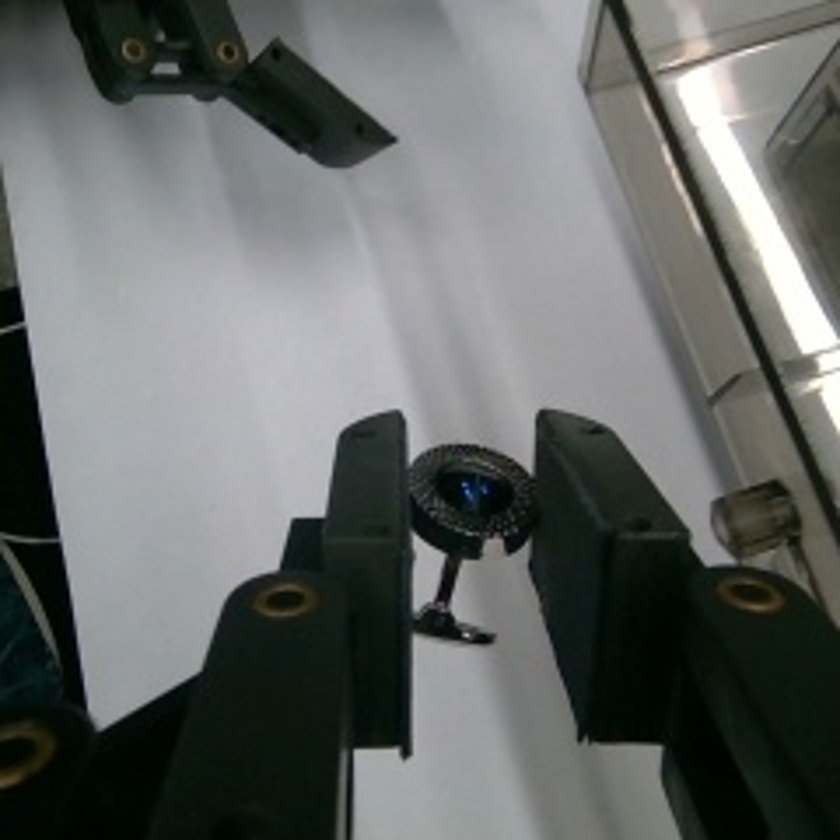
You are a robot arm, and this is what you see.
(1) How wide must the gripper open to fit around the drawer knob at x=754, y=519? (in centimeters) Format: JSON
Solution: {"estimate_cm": 1.3}
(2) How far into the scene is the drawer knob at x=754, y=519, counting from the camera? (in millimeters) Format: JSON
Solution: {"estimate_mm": 120}
